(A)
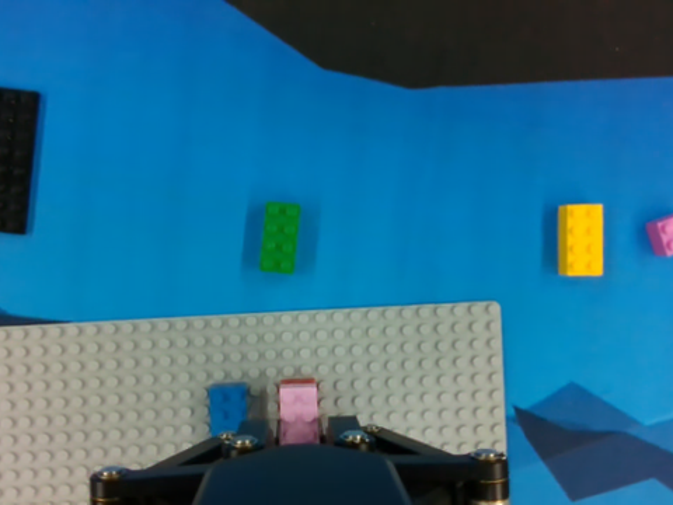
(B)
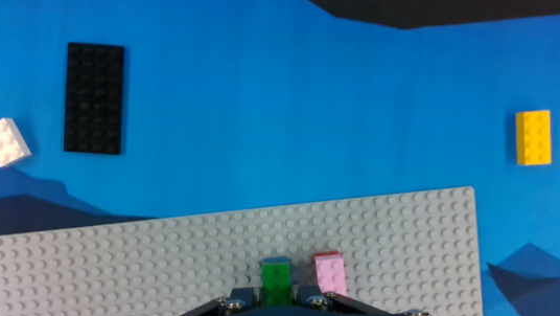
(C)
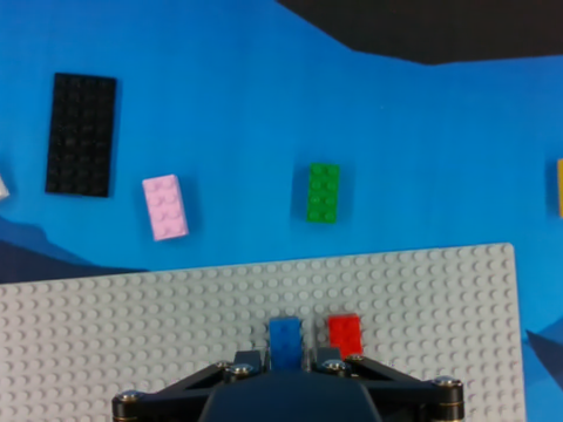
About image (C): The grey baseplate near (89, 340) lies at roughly 28 cm from the camera.
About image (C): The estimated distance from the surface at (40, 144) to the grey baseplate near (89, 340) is 11 cm.
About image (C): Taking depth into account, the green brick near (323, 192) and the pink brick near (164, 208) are 8 cm apart.
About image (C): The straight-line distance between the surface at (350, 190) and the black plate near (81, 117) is 15 cm.
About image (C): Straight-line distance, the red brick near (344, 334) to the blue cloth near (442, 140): 12 cm.
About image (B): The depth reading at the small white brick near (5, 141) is 27 cm.
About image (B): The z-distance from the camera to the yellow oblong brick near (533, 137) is 29 cm.
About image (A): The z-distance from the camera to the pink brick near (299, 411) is 28 cm.
